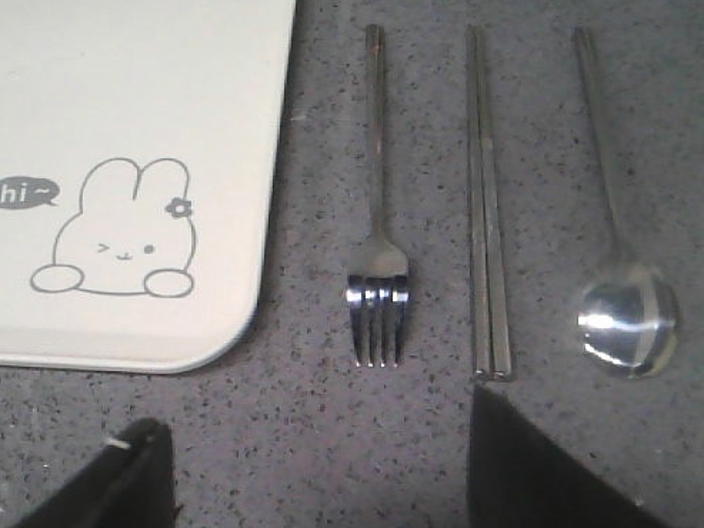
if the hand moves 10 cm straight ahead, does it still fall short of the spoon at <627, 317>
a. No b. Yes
b. Yes
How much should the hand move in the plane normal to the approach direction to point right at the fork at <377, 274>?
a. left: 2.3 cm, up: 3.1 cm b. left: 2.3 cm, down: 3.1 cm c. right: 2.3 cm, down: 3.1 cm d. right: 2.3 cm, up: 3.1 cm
c. right: 2.3 cm, down: 3.1 cm
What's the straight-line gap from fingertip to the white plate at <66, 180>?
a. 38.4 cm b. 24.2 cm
b. 24.2 cm
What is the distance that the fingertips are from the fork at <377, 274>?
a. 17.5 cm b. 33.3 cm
a. 17.5 cm
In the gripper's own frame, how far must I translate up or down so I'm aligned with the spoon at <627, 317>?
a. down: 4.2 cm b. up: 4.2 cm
a. down: 4.2 cm
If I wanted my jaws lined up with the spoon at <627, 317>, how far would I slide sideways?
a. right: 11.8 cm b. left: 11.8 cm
a. right: 11.8 cm
